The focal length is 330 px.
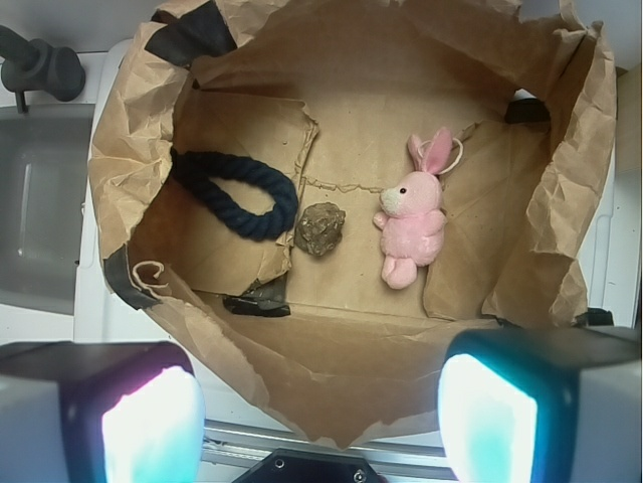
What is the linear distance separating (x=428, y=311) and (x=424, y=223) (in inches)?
2.64

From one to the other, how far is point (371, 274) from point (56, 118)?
1.000ft

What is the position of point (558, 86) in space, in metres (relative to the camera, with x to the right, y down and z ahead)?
(0.136, -0.086, 0.165)

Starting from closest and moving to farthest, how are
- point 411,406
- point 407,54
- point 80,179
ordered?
point 411,406
point 407,54
point 80,179

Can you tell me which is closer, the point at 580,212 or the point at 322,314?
the point at 580,212

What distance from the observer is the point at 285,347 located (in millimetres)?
191

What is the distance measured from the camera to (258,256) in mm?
243

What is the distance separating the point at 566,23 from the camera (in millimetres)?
135

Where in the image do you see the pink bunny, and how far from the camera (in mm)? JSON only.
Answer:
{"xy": [412, 220], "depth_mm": 216}

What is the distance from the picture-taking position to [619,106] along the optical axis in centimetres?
22.7

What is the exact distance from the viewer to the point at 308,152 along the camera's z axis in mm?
250

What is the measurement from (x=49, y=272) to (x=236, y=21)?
0.33 metres

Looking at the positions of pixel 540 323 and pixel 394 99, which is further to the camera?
pixel 394 99

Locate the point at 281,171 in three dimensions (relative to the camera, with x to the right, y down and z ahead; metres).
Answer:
(-0.018, -0.056, 0.247)

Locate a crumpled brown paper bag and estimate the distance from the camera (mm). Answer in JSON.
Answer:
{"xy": [563, 192], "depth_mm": 142}

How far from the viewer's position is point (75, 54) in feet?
0.84

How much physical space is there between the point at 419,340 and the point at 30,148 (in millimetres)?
416

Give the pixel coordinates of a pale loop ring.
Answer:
(454, 154)

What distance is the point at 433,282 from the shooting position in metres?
0.24

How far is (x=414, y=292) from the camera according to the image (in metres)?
0.24
